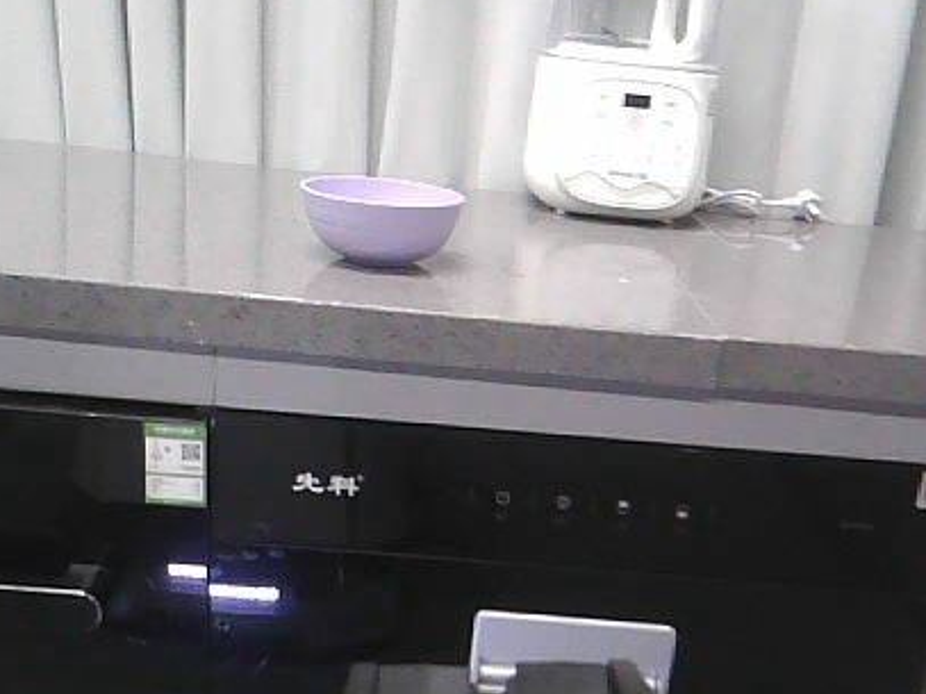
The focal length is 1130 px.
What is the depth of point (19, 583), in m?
0.849
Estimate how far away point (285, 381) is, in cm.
84.0
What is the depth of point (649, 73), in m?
1.201
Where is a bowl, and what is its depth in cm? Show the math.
Position in the image: (383, 221)
Opposite edges: (310, 220), (456, 220)
Size in pixels = 456 - 310 = 146 px
Real size: about 11.7 cm
Depth = focal length * real size / size in pixels = 1130 * 11.7 / 146 = 90.6 cm
